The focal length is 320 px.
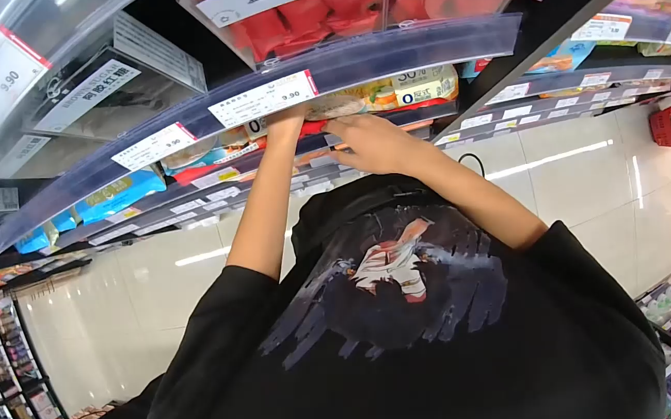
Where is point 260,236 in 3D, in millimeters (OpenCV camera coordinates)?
(-98, 36, 408)

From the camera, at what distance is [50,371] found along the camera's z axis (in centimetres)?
166.9

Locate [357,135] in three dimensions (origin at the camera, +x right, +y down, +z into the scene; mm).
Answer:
(32, -103, 432)

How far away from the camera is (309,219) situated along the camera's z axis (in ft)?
1.723

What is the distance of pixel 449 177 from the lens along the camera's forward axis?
391 millimetres

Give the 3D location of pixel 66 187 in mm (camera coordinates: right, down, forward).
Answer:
(-332, -33, 291)

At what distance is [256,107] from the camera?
277 mm

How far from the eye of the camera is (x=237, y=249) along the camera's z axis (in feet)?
1.324

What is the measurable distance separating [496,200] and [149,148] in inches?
16.16

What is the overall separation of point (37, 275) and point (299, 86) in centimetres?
177.1

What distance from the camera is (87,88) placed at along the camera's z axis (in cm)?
15.1

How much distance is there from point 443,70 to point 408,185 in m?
0.177

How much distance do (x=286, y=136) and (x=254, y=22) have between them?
0.767 feet

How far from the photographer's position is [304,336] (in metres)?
0.242

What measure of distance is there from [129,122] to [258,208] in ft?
0.679

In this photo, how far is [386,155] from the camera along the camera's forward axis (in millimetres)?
418

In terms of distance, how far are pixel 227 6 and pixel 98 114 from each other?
0.154 meters

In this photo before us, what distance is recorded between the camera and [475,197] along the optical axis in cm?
37.7
